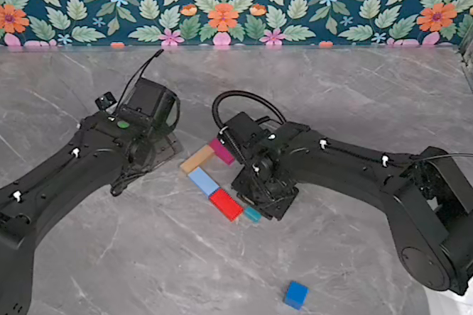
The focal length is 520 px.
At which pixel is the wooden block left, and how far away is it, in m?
(187, 167), 1.014 m
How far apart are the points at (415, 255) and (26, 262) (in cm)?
38.6
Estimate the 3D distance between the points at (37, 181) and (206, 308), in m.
0.451
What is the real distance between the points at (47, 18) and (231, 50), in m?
0.437
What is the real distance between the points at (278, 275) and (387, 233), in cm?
37.5
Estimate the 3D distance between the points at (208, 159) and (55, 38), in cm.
49.7
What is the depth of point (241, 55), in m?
1.220
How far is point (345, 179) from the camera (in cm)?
61.2
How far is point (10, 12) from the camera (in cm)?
118.8
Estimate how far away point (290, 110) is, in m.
1.119
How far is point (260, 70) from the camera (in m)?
1.192
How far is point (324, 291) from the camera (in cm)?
87.5
